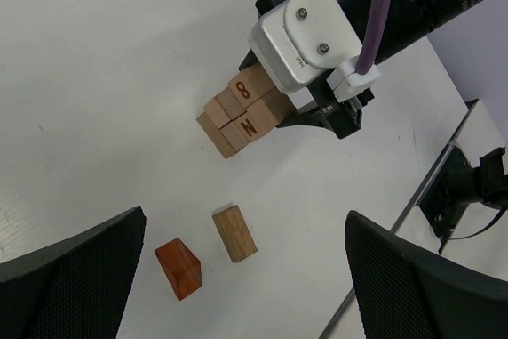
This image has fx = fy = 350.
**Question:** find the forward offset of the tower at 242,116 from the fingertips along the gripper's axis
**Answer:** It's 19.0cm.

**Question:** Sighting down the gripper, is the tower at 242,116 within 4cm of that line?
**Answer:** no

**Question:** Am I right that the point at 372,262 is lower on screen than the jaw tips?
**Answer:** Yes.

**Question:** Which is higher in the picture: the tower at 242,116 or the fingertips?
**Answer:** The tower at 242,116 is higher in the picture.

